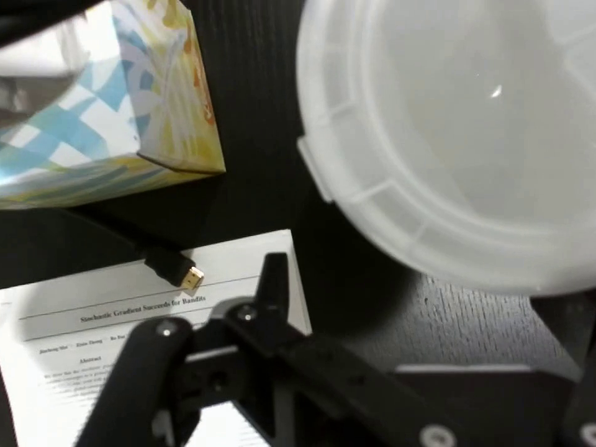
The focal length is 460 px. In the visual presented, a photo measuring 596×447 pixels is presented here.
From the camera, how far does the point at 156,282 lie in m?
0.331

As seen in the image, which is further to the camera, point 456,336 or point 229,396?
point 456,336

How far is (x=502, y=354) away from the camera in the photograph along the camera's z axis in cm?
30.6

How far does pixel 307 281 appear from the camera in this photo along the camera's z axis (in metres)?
0.319

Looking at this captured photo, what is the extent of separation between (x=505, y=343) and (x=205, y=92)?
265 mm

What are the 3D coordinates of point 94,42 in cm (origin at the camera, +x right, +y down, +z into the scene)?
(-8.2, -7.4, 19.2)

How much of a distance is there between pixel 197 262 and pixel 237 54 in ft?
0.485

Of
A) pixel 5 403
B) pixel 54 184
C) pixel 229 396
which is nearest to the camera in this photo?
pixel 229 396

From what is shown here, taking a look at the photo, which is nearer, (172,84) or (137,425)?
(137,425)

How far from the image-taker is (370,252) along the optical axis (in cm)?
31.3

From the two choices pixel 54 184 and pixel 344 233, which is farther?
pixel 344 233

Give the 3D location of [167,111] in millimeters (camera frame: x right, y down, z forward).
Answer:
(-65, -56, 233)

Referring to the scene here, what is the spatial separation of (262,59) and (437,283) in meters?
0.196

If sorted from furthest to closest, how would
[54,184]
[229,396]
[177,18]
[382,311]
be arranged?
1. [382,311]
2. [177,18]
3. [54,184]
4. [229,396]

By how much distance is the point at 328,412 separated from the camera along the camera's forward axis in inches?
3.22

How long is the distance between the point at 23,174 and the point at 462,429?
7.91 inches

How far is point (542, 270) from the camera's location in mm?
120

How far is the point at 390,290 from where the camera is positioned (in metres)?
0.313

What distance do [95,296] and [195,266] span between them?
0.254 feet

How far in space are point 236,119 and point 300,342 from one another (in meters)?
0.248

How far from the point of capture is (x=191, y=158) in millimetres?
257

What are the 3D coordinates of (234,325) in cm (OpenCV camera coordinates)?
(-1.5, 2.5, 11.1)

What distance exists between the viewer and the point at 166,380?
0.093 meters
